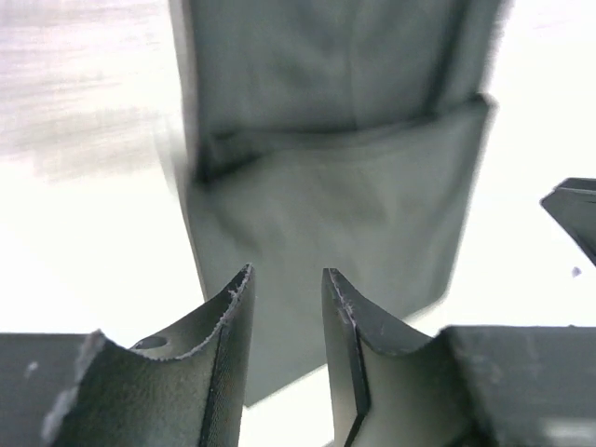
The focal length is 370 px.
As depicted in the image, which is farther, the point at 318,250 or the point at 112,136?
the point at 318,250

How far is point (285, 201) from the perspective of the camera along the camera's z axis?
0.225 m

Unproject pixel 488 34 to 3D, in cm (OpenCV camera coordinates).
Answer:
(13.1, -13.2, 25.0)

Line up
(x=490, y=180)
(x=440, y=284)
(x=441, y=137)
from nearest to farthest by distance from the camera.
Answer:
(x=441, y=137) → (x=490, y=180) → (x=440, y=284)

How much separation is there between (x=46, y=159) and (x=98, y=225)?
37 millimetres

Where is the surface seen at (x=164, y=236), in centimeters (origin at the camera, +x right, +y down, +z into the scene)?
(-7.1, 0.6, 19.4)

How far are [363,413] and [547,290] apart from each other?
0.642 m

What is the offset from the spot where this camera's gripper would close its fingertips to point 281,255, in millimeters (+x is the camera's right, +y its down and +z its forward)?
(-8, 2, 95)

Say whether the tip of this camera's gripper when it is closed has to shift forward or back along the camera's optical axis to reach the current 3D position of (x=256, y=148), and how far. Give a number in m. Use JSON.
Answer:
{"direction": "forward", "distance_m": 0.042}

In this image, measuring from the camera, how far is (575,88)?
13.36 inches

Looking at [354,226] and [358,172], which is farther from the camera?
[354,226]

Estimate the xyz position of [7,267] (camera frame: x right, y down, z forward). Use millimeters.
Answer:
(-130, 19, 162)

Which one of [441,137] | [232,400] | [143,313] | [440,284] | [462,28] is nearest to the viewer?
[232,400]

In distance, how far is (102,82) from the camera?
0.148 m

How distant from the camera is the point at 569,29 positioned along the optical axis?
0.294 meters

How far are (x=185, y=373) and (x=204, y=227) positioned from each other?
0.520 feet

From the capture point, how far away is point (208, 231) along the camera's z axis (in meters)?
0.206

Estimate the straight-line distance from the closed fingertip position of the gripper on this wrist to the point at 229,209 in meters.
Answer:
0.072

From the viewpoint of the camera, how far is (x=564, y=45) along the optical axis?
11.82 inches

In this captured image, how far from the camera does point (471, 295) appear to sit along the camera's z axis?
435 mm

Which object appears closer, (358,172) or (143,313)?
(143,313)

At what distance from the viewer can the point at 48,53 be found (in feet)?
0.445

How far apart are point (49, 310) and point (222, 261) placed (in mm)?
90

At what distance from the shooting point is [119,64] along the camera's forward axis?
148 millimetres

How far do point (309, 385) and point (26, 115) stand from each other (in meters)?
0.298

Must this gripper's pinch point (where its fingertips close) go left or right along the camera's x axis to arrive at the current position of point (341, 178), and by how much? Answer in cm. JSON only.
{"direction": "right", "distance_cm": 3.1}
